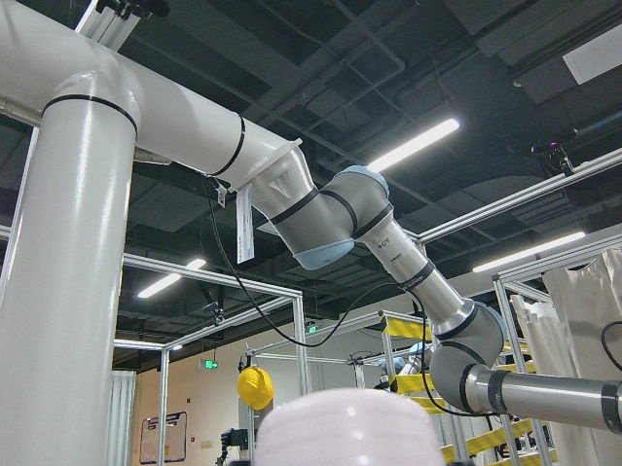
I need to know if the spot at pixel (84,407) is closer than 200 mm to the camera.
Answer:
No.
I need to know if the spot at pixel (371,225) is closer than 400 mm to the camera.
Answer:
No.
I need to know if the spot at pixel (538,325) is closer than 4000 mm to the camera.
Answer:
Yes.
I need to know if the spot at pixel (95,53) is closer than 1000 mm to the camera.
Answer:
Yes.
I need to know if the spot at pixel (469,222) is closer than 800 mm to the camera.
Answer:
No.
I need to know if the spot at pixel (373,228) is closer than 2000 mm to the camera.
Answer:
Yes.
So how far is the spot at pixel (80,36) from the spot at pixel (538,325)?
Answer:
Around 2134 mm.
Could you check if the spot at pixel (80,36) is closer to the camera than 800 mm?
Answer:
Yes.
